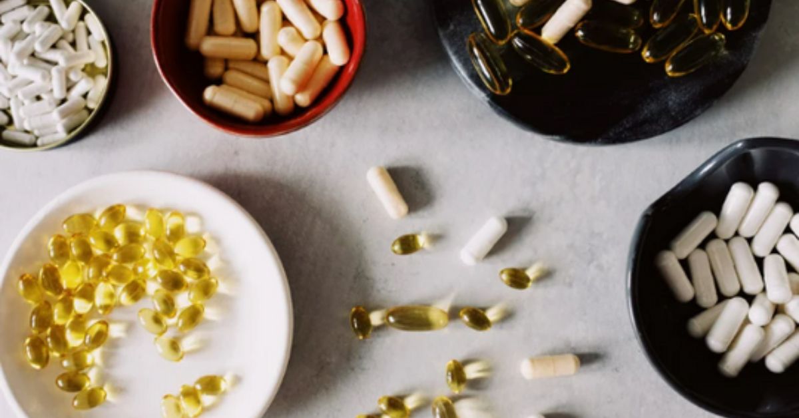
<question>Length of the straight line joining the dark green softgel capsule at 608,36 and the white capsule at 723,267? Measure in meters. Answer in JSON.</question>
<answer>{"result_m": 0.096}</answer>
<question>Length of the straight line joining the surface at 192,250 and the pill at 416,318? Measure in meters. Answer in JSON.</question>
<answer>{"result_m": 0.086}</answer>
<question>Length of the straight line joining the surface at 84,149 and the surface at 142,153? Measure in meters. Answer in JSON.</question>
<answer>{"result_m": 0.022}</answer>
